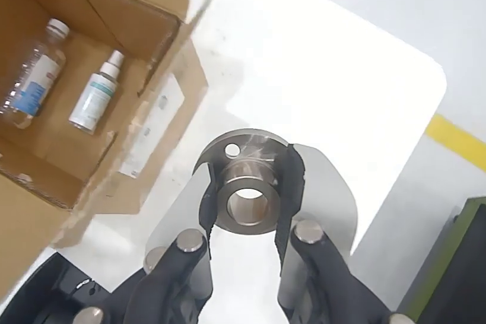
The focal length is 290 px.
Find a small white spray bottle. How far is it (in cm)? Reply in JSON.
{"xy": [100, 88], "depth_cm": 44.1}
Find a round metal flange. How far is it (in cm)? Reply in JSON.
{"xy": [245, 160], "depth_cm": 12.6}
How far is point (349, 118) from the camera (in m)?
0.45
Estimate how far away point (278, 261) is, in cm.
42.4
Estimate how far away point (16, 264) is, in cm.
25.5
